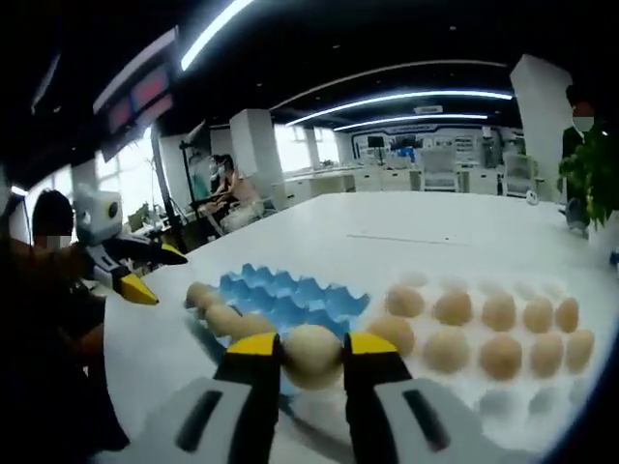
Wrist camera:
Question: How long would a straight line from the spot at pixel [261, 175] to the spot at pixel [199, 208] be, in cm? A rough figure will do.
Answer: 246

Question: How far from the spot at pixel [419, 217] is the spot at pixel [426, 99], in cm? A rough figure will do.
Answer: 602

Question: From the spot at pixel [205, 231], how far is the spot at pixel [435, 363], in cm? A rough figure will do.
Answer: 228

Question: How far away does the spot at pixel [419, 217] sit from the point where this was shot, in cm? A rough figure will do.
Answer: 53

